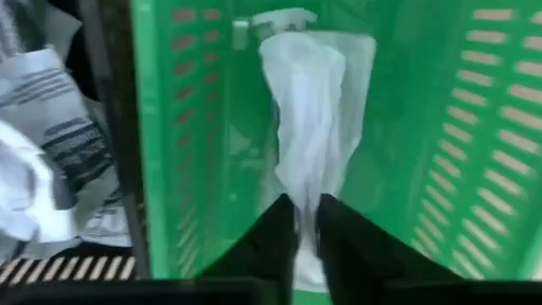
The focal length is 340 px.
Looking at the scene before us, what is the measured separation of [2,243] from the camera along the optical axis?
0.150 m

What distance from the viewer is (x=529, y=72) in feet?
0.314

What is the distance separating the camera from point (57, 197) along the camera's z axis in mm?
101

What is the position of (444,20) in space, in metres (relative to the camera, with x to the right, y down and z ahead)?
(0.061, -0.047, 0.120)

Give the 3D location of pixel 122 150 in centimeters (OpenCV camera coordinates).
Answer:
(-3.8, 0.0, 8.9)

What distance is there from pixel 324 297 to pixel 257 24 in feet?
0.364

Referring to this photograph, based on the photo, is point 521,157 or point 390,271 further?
point 521,157

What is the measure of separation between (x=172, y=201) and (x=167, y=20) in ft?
0.157

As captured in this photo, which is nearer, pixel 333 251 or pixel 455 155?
pixel 333 251

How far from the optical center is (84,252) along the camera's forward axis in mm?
158

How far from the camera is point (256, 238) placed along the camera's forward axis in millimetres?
74

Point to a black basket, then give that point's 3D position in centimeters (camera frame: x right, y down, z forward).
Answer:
(26,268), at (-10.9, 5.2, 15.2)

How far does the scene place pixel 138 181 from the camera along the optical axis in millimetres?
94

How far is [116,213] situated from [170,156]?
71 mm

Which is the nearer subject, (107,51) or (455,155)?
(107,51)

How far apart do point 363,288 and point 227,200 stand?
3.63 inches

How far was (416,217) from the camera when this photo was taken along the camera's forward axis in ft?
0.491

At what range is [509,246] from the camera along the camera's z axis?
0.103 m
